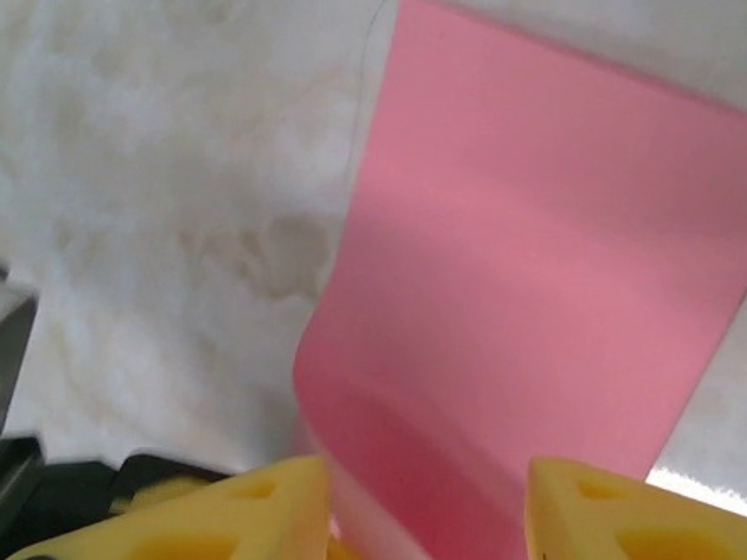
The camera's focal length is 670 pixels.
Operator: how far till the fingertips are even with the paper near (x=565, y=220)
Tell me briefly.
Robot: Around 5.6cm forward.
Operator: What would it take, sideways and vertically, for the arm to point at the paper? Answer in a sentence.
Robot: 2.9cm to the right and 1.6cm up should do it.
